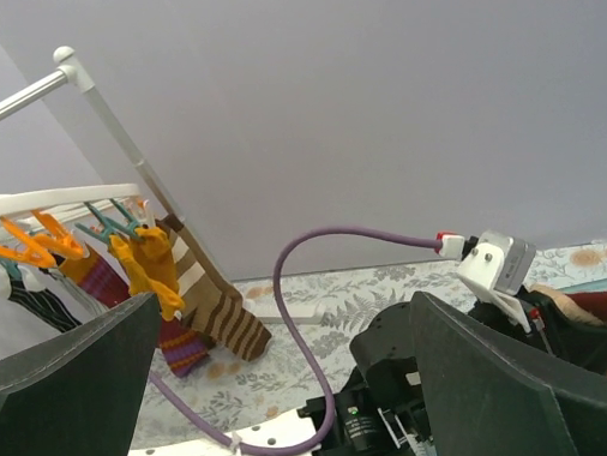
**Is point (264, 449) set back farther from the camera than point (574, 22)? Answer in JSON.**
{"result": false}

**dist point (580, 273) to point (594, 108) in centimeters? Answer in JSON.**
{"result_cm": 23}

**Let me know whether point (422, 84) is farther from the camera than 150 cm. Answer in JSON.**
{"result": false}

